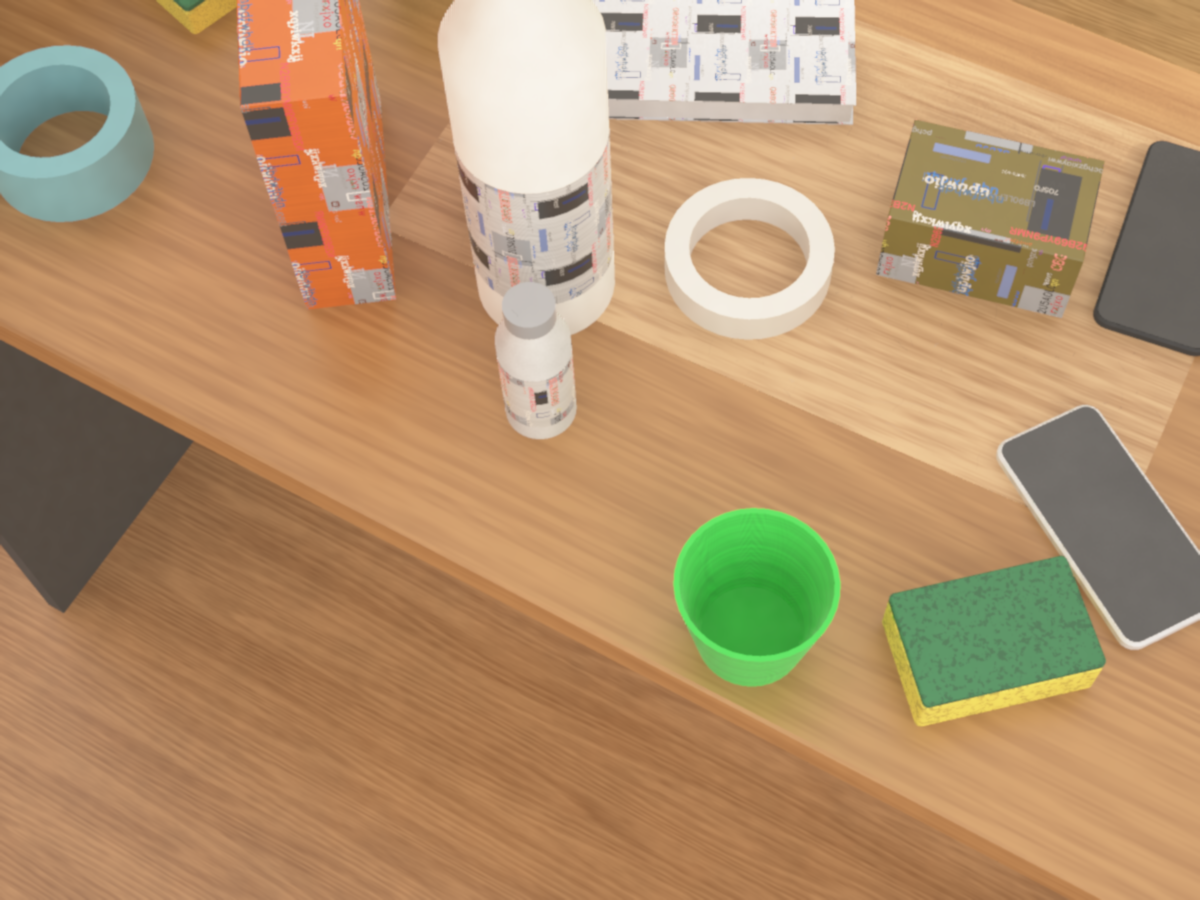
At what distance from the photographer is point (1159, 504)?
1025 mm

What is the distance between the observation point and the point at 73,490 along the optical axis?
1.710 m

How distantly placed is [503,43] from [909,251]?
32.6 centimetres

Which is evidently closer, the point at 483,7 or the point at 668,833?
the point at 483,7

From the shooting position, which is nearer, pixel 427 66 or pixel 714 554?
pixel 714 554

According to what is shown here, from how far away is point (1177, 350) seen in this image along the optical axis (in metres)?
1.079

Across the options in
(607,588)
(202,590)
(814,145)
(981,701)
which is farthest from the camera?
(202,590)

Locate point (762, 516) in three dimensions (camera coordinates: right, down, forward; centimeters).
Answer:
(8.9, 3.6, 95.8)

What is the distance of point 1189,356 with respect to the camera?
1.080 meters

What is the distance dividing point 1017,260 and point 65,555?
1.074 m

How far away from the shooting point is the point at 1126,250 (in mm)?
1108

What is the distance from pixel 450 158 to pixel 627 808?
763 mm

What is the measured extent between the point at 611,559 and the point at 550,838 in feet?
2.365

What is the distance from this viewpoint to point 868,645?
0.999 metres

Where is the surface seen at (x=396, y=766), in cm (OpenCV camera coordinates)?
(-20.0, 31.1, 171.5)

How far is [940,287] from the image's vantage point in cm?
110.5

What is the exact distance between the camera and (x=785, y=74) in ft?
3.821
